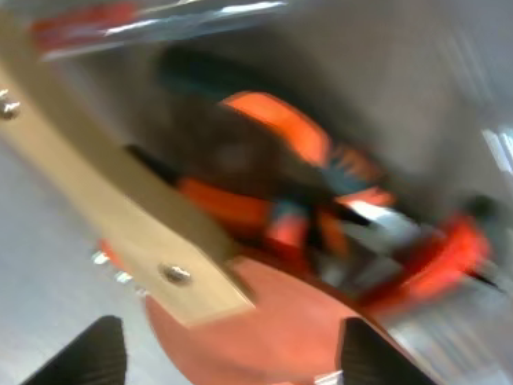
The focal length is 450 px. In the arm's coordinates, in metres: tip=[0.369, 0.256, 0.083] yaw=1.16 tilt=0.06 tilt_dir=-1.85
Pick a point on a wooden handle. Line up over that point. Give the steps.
Wooden handle: pixel (173, 248)
Where the gripper would land: (244, 170)
Offset right in the picture: about -0.019 m
Offset up in the picture: about -0.006 m
Picture right, in the arm's axes = (cos(yaw), sin(yaw)) = (cos(1.16), sin(1.16)) = (0.399, 0.917)
Picture up, in the arm's axes = (-sin(yaw), cos(yaw)) = (-0.917, 0.399)
Move = offset right * picture right + offset up * picture up = -0.019 * (0.399, 0.917) + (-0.006) * (-0.917, 0.399) = (-0.002, -0.020) m
Goal = tip + move = (0.369, 0.256) + (-0.002, -0.020) = (0.367, 0.236) m
Length of the move = sqrt((-0.002)^2 + (-0.020)^2) = 0.02010 m
Already lined up (within 0.02 m)? 0.02010 >= 0.02, so no
